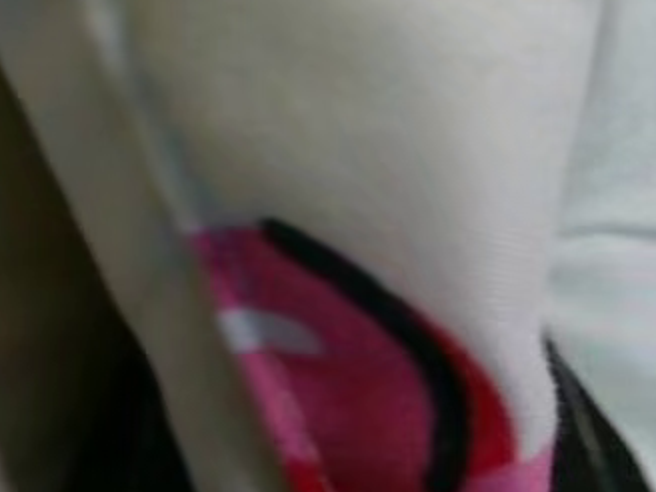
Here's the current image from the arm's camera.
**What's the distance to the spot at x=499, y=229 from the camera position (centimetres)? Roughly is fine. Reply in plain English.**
The range from the camera to the spot at x=499, y=229 is 6 cm.

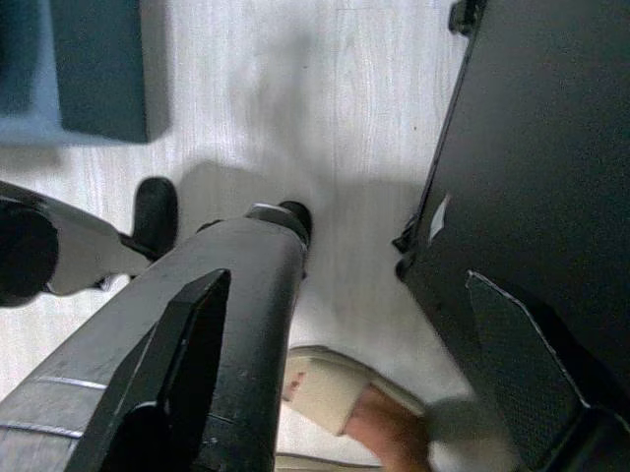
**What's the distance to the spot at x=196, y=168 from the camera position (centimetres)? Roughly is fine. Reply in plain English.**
The range from the camera to the spot at x=196, y=168 is 60 cm.

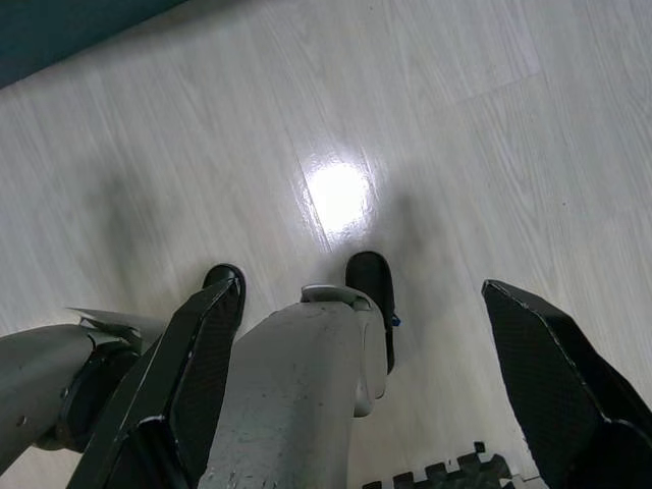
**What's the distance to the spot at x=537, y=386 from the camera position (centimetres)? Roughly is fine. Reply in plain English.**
The range from the camera to the spot at x=537, y=386 is 9 cm.

